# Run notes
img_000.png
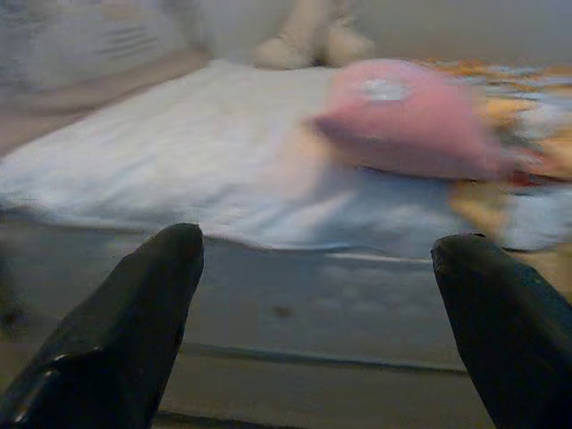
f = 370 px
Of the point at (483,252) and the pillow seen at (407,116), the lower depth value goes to the point at (483,252).
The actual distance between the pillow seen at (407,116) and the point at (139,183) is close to 0.41 meters.
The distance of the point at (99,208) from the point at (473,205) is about 0.55 meters.
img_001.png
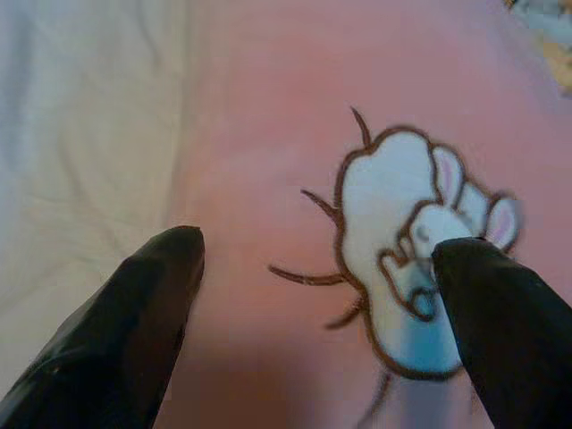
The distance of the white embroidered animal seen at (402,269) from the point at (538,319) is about 0.05 meters.
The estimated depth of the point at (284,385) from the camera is 0.10 meters.
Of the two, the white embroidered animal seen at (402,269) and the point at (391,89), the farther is the point at (391,89).
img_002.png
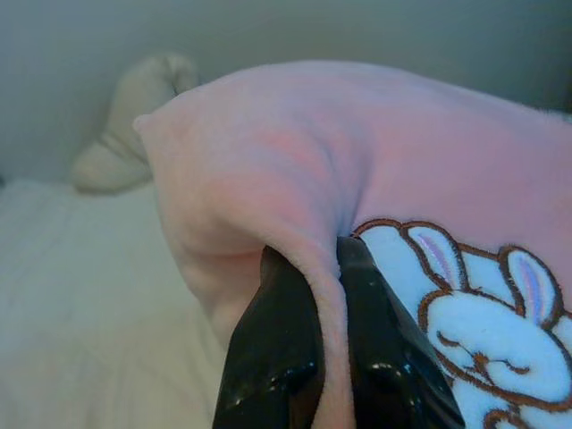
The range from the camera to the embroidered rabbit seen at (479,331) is 0.10 meters.
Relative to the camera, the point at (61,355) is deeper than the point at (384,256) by 0.33 meters.
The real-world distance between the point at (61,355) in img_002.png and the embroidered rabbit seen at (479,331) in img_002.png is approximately 0.48 meters.
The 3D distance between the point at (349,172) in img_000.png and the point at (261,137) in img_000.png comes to 0.21 meters.
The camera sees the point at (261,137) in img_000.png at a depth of 0.70 meters.
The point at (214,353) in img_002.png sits 0.41 meters from the camera.
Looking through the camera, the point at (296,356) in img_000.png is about 0.66 meters away.
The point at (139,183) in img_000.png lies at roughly 0.58 meters from the camera.
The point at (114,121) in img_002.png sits 0.88 meters from the camera.
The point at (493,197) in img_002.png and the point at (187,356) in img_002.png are 0.38 meters apart.
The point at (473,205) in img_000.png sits 0.51 meters from the camera.
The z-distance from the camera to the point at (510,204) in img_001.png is 0.13 meters.
